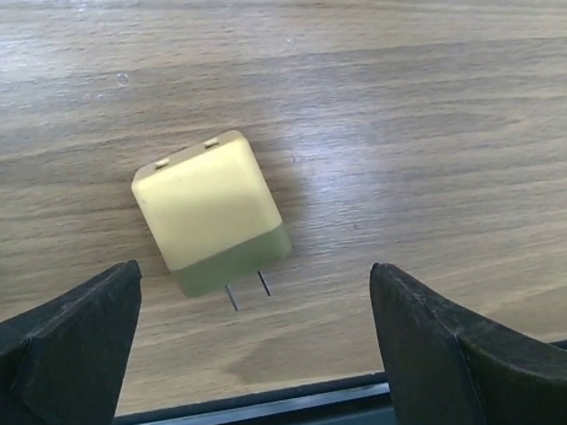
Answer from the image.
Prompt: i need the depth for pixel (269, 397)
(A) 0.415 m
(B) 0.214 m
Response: (B)

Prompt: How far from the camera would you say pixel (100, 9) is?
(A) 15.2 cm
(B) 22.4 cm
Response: (A)

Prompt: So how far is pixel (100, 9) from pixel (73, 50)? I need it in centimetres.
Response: 1.6 cm

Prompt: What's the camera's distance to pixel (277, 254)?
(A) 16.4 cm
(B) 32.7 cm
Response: (A)

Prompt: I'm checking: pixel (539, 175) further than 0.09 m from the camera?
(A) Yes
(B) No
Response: (A)

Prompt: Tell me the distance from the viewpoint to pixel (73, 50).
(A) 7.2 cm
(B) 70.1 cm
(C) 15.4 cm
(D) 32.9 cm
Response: (C)

